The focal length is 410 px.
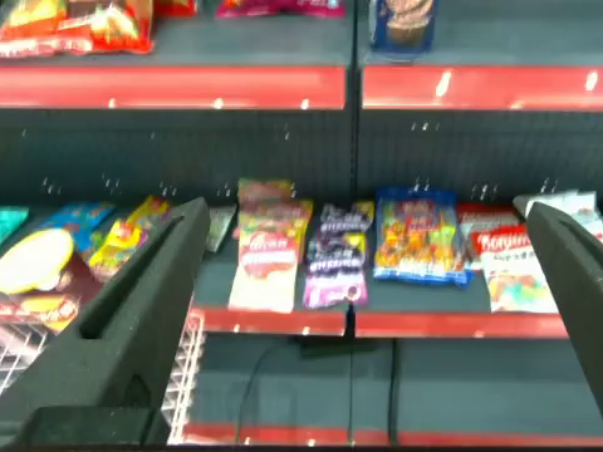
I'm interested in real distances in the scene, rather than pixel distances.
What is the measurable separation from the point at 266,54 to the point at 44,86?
0.780 feet

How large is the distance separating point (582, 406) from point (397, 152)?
0.758 metres

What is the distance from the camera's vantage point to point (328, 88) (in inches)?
16.37

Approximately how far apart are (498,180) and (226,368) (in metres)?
0.782

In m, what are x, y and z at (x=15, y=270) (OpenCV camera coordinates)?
(-0.265, 0.042, 0.410)

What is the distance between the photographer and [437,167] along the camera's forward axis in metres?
0.814

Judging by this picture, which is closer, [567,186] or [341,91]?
[341,91]

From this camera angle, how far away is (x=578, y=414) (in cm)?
90.3

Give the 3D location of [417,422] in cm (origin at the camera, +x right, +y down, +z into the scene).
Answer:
(27.2, 45.8, 92.9)

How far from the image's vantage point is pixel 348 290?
2.263 ft

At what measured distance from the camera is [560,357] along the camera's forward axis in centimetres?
99.5

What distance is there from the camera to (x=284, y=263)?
733 mm

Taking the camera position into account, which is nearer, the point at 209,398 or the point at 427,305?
the point at 427,305

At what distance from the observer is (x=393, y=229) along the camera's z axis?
2.488 ft

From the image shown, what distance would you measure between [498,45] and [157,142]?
2.131 ft

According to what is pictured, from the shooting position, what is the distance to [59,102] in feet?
1.531

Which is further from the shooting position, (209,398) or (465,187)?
(209,398)

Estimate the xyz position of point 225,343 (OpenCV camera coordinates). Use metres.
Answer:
(-0.194, 0.308, 1.096)

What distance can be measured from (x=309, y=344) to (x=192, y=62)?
31.59 inches

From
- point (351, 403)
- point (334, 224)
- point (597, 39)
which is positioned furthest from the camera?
point (351, 403)

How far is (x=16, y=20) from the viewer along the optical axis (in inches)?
19.15

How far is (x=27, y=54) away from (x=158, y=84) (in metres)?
0.151

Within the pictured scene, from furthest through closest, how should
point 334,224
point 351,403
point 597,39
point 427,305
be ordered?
point 351,403 > point 334,224 > point 427,305 > point 597,39
